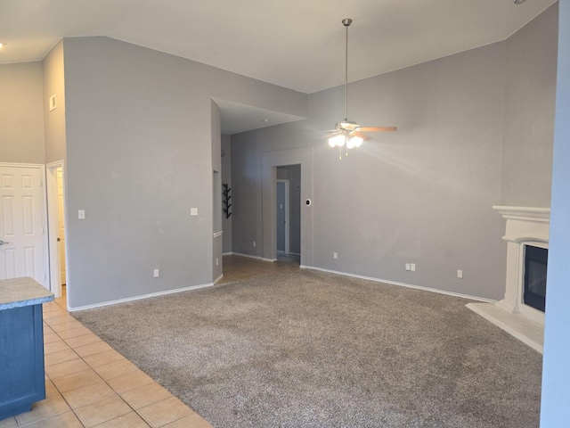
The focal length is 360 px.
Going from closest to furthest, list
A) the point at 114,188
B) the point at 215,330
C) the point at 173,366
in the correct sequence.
the point at 173,366 → the point at 215,330 → the point at 114,188

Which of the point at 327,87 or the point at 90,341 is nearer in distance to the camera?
the point at 90,341

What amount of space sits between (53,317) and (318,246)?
4.53m

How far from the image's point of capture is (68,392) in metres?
2.70

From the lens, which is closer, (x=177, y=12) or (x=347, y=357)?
(x=347, y=357)

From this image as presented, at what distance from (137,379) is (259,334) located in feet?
4.26

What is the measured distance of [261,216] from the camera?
8.42 m

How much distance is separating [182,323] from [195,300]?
886mm

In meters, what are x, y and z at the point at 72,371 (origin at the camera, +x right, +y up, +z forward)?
(-1.79, -1.33, 3.04)

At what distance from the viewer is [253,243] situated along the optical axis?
8.73 meters

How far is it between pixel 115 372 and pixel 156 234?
250 cm

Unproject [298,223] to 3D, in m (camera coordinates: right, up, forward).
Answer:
(0.35, -0.24, 9.20)

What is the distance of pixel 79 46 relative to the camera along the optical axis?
4.52m

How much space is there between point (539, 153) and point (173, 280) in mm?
5085

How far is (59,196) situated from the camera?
5691 millimetres

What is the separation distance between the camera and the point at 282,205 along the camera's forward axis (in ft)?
30.8

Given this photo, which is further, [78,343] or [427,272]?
[427,272]

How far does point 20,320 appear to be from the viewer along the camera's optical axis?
238cm

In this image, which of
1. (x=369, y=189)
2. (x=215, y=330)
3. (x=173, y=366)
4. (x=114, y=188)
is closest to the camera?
(x=173, y=366)

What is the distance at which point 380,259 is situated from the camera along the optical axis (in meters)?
6.18

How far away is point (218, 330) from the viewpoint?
3.95 metres

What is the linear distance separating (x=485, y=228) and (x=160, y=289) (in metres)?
4.74

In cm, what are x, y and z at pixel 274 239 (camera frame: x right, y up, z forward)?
(-24, -59, 831)
